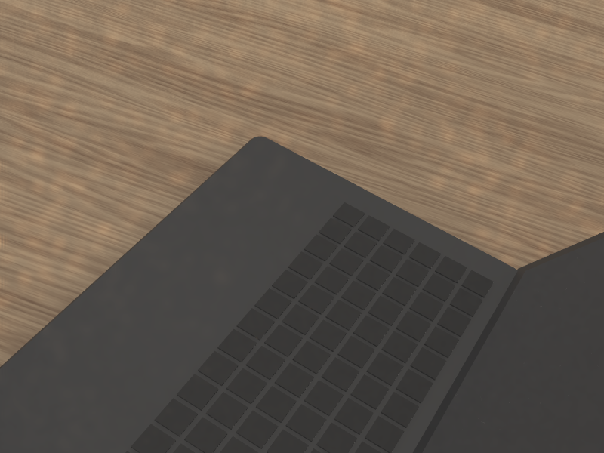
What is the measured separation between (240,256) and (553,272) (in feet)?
0.623

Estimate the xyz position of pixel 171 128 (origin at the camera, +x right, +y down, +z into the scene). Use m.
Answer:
(-0.095, -0.071, 0.619)

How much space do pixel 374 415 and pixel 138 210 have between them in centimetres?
20.7

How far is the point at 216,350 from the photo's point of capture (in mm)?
478

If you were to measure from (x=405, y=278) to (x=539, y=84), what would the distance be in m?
0.286

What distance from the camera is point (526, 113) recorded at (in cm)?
70.2

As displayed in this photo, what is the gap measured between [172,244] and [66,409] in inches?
5.04

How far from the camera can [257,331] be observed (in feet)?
1.611

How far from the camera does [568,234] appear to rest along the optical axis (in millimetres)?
609

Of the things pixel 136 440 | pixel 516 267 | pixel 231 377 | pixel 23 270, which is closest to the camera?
pixel 136 440

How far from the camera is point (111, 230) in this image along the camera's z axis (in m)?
0.543

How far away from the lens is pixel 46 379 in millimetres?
449

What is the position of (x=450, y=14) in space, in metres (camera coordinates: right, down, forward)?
(0.137, -0.195, 0.790)

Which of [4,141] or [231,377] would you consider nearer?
[231,377]

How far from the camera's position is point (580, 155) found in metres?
0.674

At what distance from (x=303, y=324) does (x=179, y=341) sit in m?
0.073

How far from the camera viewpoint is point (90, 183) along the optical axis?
56.9 centimetres

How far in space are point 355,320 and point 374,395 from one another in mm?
51

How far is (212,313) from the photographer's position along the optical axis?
496 millimetres

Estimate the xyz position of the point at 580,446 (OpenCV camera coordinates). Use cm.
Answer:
(11.3, 9.0, 34.9)

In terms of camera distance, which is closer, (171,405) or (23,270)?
(171,405)

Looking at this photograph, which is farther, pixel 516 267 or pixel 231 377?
pixel 516 267

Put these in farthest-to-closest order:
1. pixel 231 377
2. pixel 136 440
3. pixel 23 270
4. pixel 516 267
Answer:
pixel 516 267, pixel 23 270, pixel 231 377, pixel 136 440
